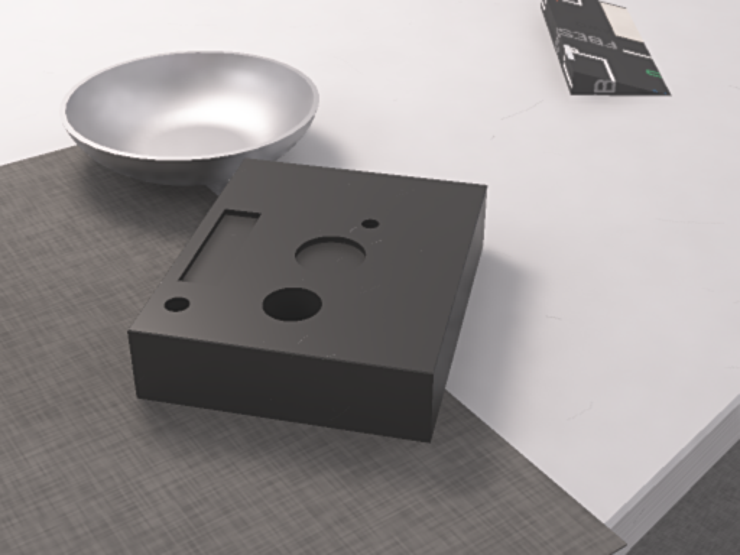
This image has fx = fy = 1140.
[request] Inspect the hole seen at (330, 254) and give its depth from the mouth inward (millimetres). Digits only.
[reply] 3
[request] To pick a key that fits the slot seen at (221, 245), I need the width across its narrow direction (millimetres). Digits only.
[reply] 17
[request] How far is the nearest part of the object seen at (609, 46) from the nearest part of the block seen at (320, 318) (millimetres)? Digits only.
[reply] 187
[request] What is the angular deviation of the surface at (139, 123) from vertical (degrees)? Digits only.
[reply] 62
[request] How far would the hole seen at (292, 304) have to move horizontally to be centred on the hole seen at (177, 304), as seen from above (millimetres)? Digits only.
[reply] 45
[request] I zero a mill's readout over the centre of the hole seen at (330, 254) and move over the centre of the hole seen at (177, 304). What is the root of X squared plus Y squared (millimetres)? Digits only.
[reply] 69
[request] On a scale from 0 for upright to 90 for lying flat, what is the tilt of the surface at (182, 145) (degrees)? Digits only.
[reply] 90
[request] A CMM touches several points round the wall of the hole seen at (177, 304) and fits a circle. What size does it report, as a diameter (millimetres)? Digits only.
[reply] 10
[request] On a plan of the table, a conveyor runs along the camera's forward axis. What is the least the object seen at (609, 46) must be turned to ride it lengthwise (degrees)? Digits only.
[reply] 0
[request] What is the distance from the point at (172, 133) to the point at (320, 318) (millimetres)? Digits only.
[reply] 237
